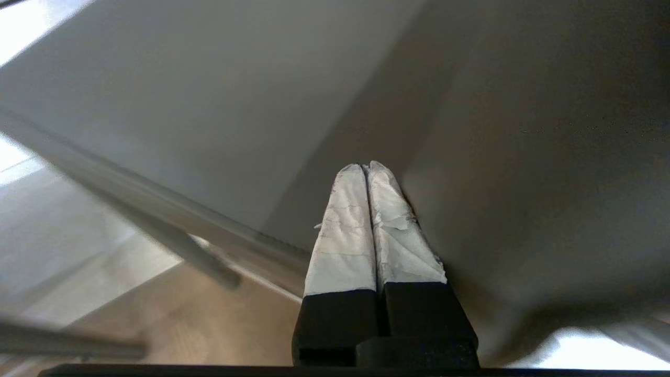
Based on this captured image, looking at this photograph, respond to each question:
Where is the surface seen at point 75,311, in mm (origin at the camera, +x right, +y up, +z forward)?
(-563, -251, 715)

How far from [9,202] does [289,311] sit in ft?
2.697

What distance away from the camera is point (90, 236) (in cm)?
80.9

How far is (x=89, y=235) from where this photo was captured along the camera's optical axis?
2.663 feet

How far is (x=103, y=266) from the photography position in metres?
0.764

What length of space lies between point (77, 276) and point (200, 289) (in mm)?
295

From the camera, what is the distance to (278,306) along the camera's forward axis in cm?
68.7

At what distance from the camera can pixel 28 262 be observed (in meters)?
0.776

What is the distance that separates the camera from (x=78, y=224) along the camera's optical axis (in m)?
0.833

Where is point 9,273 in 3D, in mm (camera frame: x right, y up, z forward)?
(-754, -180, 764)

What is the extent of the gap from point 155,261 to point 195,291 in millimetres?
133

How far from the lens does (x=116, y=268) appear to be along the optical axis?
758 millimetres

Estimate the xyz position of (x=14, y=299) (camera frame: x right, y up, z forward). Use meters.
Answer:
(-0.710, -0.230, 0.729)

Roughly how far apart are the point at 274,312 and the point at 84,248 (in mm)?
504

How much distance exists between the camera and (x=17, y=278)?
75.7 cm

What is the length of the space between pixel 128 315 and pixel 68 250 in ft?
0.845

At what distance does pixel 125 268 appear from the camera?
75.6cm
